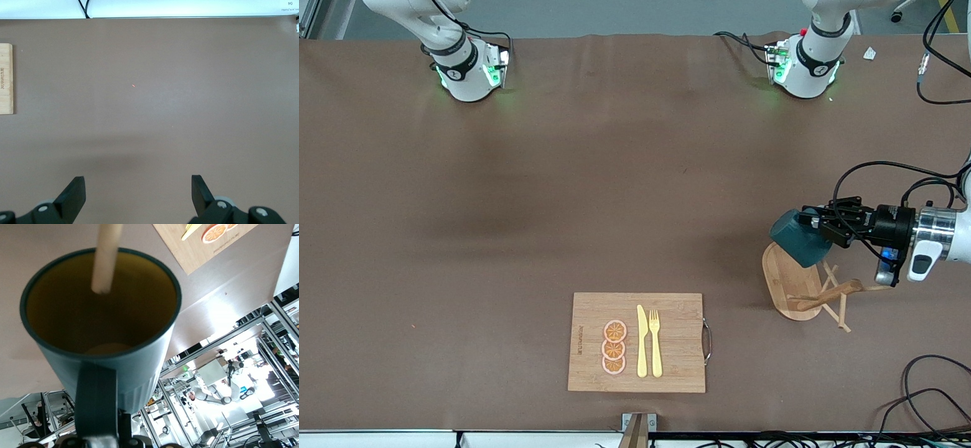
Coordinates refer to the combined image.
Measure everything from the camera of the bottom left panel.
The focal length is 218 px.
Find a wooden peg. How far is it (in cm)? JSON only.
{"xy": [108, 249], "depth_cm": 11.4}
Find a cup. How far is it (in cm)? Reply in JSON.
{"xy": [108, 366], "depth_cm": 9.3}
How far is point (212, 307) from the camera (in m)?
1.039
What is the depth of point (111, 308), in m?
0.160
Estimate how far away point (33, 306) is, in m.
0.116
